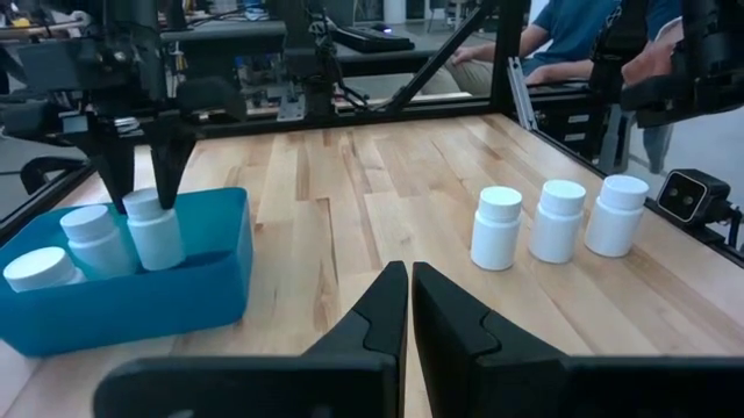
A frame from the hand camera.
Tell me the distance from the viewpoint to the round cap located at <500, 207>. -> That's 31.9 cm.
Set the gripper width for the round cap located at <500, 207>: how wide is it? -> About 3.4 cm, judging by the image.
